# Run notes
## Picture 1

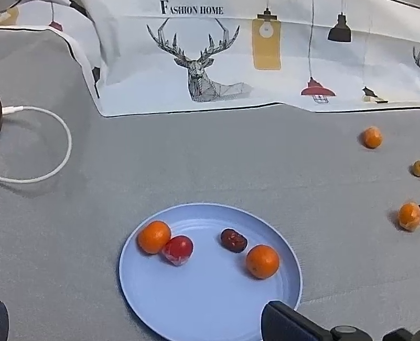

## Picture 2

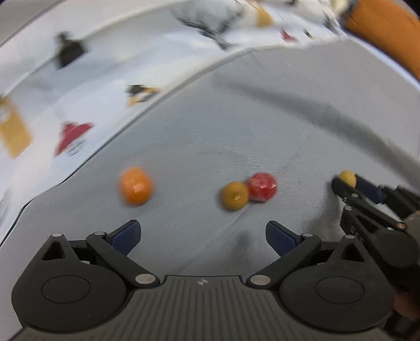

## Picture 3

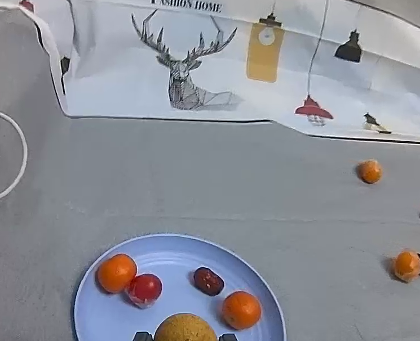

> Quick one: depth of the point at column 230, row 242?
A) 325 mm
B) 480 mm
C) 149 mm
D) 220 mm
B
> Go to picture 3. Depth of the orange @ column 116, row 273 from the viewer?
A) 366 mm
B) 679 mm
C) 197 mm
A
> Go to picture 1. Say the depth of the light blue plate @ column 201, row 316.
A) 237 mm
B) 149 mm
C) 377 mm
C
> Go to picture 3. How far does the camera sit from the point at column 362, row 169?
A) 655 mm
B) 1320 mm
A
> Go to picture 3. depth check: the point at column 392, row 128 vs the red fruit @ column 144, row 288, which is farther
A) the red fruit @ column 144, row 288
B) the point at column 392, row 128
B
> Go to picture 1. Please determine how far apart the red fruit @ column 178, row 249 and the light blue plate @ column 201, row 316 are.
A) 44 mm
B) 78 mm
B
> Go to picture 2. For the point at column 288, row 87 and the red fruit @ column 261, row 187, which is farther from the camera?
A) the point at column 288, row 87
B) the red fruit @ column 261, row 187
A
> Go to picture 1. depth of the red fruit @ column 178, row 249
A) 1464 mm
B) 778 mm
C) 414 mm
C
